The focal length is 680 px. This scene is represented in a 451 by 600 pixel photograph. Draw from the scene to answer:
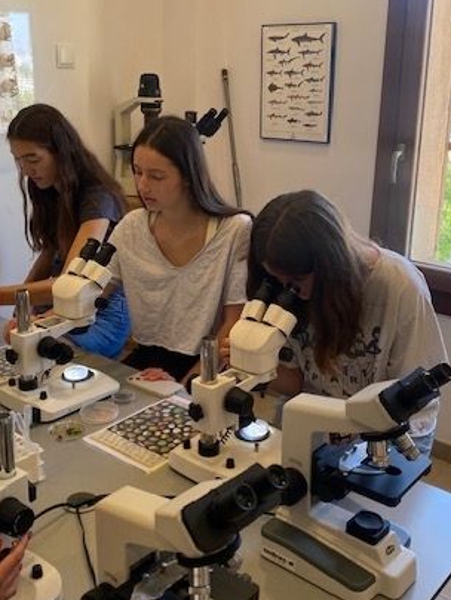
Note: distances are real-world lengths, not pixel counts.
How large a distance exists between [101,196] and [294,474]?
1332mm

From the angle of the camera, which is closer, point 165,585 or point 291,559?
point 165,585

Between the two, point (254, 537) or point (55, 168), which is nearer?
point (254, 537)

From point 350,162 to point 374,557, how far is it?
2025 mm

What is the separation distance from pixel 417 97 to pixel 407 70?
109mm

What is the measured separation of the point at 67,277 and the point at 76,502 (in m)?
0.54

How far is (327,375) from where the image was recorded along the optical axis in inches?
62.7

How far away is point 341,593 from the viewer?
1039mm

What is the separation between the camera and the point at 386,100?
2624 mm

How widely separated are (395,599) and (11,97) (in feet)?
7.40

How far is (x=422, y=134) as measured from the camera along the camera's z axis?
2612 mm

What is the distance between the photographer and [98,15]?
111 inches

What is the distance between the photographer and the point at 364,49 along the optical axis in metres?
2.66

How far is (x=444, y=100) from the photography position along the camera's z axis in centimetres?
258

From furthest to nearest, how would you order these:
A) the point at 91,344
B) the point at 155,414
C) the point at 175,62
the point at 175,62, the point at 91,344, the point at 155,414

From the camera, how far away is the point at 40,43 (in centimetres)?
264

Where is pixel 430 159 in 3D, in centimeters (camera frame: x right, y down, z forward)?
(80, -55, 266)

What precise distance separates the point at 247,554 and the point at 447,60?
6.80ft

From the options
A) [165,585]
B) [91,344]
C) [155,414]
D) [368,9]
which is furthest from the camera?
[368,9]

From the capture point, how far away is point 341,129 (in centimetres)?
280

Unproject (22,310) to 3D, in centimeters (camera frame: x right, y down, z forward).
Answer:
(-45, 2, 151)

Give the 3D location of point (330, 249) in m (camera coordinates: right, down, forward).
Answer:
(0.21, -0.10, 1.37)

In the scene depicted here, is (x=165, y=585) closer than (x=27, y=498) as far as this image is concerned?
Yes
